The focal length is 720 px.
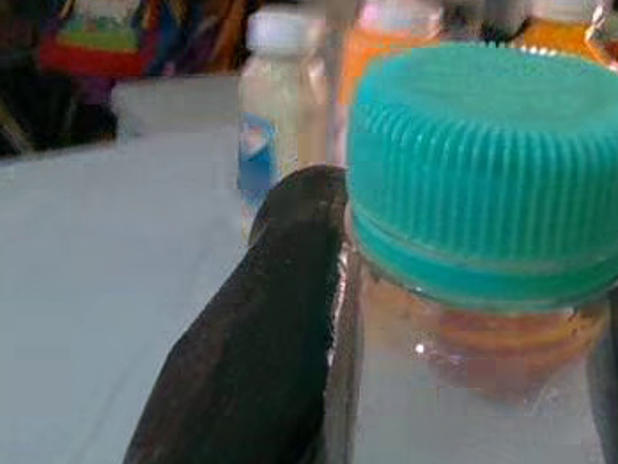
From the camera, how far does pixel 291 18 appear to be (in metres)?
0.38

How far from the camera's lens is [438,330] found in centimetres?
7.3

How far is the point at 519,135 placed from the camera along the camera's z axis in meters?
0.06

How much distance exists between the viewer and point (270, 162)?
0.40 metres

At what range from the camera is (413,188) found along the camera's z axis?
0.06 m

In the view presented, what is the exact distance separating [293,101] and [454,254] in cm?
33.2

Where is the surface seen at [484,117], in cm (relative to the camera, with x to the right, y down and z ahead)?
(1.6, -1.0, 6.2)

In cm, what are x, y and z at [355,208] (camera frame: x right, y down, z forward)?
(0.5, -0.2, 7.2)

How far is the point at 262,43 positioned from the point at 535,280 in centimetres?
33.5

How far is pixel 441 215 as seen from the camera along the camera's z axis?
0.208ft

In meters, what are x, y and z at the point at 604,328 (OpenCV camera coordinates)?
(0.031, 0.010, 0.072)

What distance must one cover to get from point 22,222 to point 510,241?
0.46 meters

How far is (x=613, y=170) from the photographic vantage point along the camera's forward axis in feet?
0.20

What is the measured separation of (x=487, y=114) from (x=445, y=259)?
14 mm

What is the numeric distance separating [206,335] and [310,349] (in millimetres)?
10

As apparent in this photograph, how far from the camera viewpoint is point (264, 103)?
38.5 centimetres

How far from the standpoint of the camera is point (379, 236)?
0.228ft
